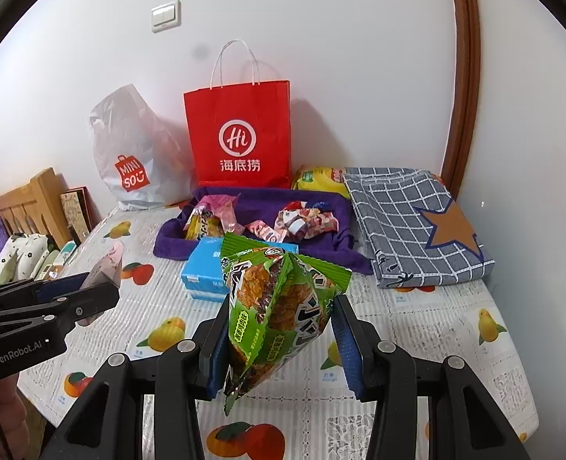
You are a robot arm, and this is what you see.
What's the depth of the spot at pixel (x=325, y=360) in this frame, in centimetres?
The distance between the lens and the spot at pixel (x=325, y=360) is 25.9 cm.

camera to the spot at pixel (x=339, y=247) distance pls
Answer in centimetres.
The z-distance from the camera to the spot at pixel (x=339, y=247) is 38.5 cm.

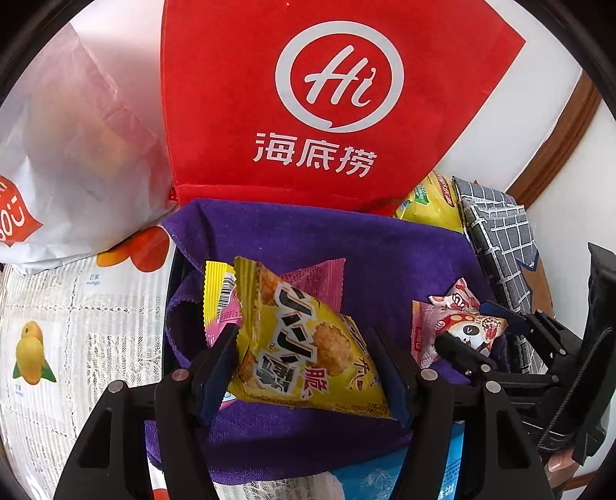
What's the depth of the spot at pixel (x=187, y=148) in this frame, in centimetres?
The distance between the lens and the spot at pixel (x=187, y=148) is 14.1 cm.

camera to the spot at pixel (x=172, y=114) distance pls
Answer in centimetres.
The z-distance from the camera to the spot at pixel (x=172, y=114) is 11.3 cm.

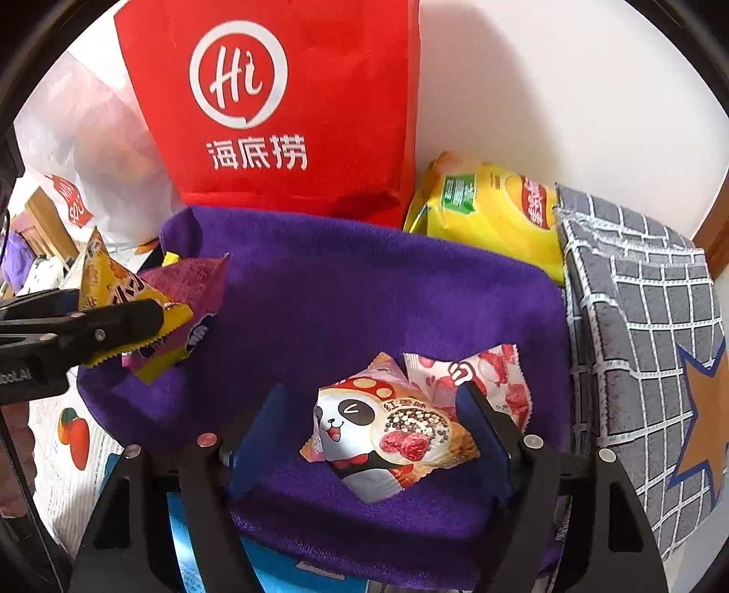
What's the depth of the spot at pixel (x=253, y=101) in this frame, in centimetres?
The distance between the lens and the spot at pixel (x=253, y=101) is 13.3 cm.

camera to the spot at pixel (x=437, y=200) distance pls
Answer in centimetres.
The z-distance from the camera to the spot at pixel (x=437, y=200) is 19.8 cm.

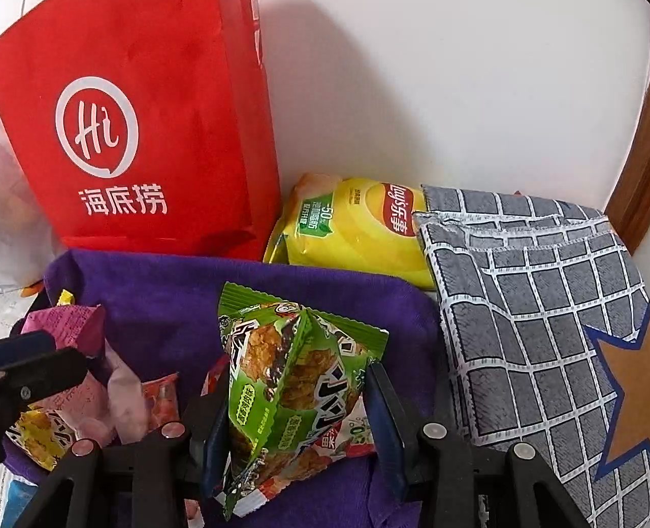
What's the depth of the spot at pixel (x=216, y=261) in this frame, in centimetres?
The distance between the lens and the spot at pixel (x=216, y=261) is 23.3 cm.

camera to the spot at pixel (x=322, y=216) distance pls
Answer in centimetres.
The z-distance from the camera to the spot at pixel (x=322, y=216) is 25.3 cm.

